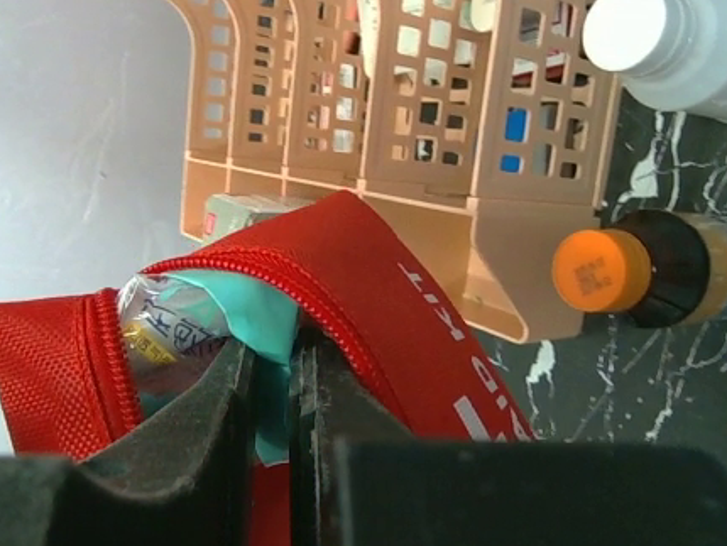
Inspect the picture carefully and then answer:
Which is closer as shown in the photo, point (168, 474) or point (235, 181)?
point (168, 474)

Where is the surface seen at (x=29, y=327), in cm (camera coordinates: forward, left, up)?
(12.9, 6.7, -1.1)

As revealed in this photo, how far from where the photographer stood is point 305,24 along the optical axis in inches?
15.60

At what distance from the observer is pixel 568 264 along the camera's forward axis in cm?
23.8

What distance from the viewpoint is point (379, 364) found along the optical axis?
0.12 meters

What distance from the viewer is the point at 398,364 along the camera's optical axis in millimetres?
130

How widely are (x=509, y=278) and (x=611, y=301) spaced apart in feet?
0.27

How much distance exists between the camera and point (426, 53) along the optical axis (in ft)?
1.17

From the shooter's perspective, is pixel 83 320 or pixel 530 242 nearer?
pixel 83 320

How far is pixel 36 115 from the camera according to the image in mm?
559

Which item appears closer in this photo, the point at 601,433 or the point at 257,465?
the point at 257,465

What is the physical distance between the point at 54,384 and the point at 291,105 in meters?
0.30

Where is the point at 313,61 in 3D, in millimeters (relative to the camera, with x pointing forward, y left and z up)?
(407, 31, 130)

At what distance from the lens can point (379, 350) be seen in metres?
0.13

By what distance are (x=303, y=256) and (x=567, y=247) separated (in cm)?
13.4

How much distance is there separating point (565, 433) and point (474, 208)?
0.15 m

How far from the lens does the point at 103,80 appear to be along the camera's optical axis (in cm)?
58.5

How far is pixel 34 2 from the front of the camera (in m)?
0.54

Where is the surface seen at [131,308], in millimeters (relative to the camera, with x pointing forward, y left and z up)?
(132, 47, -7)

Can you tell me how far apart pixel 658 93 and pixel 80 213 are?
20.19 inches

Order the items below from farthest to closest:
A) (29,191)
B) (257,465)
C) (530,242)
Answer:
(29,191) > (530,242) > (257,465)

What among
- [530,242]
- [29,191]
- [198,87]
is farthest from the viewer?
[29,191]
